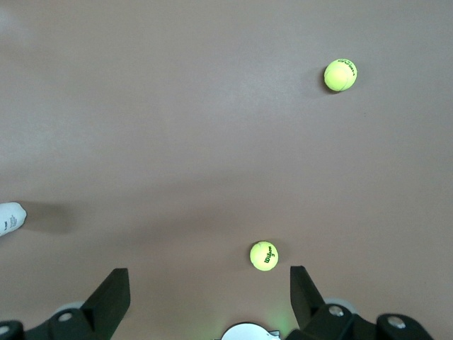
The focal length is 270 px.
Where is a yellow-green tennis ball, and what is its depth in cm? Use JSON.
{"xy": [340, 74], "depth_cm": 57.3}
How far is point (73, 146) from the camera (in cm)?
66.3
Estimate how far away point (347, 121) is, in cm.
64.0
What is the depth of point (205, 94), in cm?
63.6
